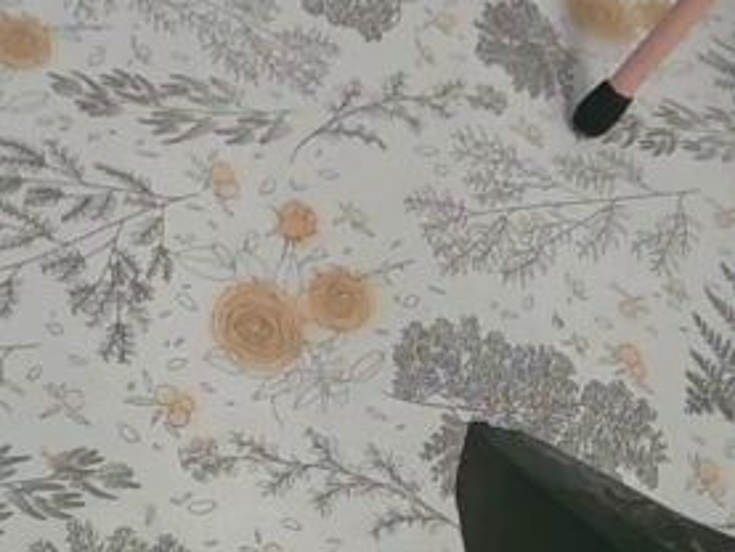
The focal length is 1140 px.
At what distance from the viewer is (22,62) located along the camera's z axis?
0.471m

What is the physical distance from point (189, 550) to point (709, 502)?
239mm

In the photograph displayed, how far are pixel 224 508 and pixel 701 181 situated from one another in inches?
12.54

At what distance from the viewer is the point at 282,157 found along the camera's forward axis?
508 millimetres

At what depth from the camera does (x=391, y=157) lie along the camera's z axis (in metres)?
0.535

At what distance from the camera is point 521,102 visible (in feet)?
1.922

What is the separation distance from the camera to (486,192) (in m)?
0.549

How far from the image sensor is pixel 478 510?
5.64 inches

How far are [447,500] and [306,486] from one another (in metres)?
0.061

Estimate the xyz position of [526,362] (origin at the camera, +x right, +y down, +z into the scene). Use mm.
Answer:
(66, 38, 516)

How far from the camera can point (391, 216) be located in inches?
20.44

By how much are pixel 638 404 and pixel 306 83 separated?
0.677ft

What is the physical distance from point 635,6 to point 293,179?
252 millimetres

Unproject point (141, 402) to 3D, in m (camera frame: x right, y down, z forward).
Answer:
(-0.087, 0.048, 0.428)

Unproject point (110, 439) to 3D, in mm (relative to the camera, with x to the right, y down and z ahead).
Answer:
(-96, 61, 415)

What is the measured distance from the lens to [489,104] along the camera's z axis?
576mm

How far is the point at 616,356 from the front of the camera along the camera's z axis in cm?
53.9

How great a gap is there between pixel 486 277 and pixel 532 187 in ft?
0.201
